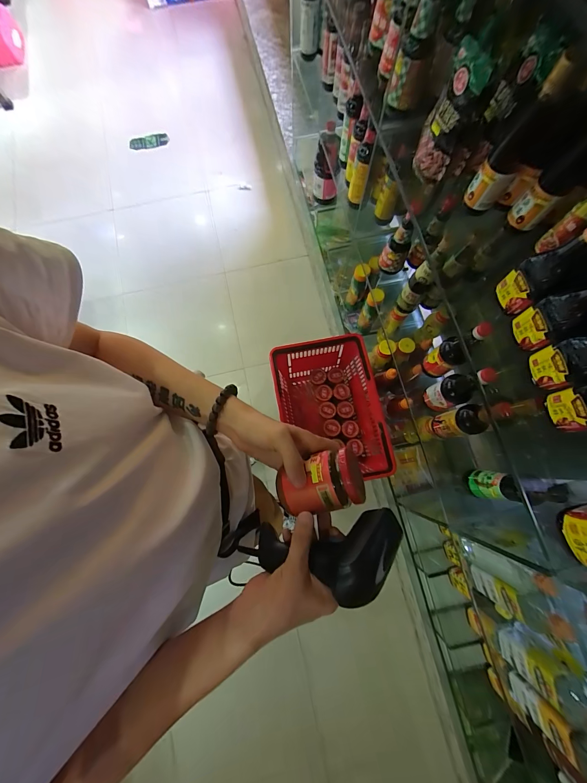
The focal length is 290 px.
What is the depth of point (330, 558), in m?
0.299
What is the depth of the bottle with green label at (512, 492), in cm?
62.6
